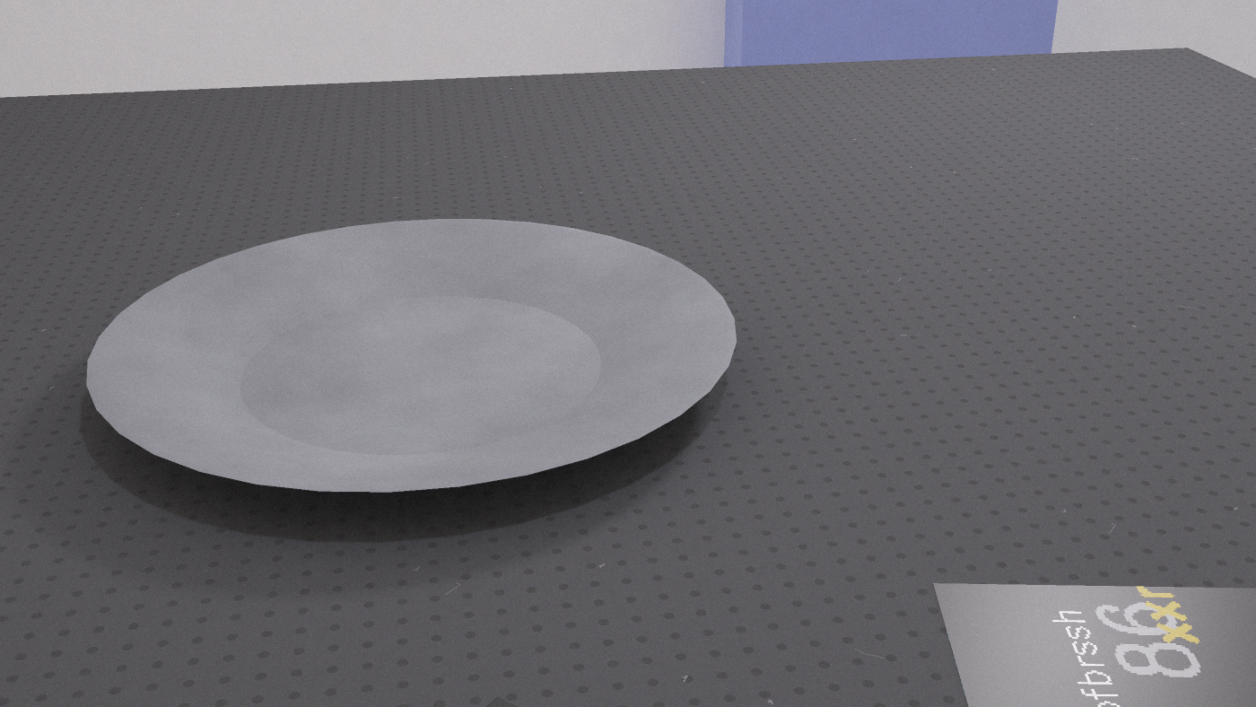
Query: Kindly provide the distance between the plate at (x=411, y=355) and the spot at (x=421, y=331). Use mm. Digits only.
Result: 20
Query: Kindly provide the distance between the spot at (x=324, y=23) and the spot at (x=111, y=379). Use mm. Digits only.
Result: 1903
Query: Kindly provide the distance between the spot at (x=641, y=347) and the spot at (x=460, y=207). Use mm. Digits only.
Result: 189
Query: Kindly provide the distance between the spot at (x=611, y=354) and the spot at (x=1251, y=293). Use mm. Digits only.
Result: 257
Query: Does the spot at (x=421, y=331) fall at a range of less than 350 mm from the camera? True or false?
Result: False.
Query: Which has the lower depth value, the spot at (x=460, y=207) or the spot at (x=111, y=379)?
Result: spot at (x=111, y=379)
Query: How far does the camera sit from the plate at (x=411, y=355)? Use mm. Digits only.
Result: 480
Query: Estimate depth: the spot at (x=641, y=347). Use mm. Digits only.
Result: 473
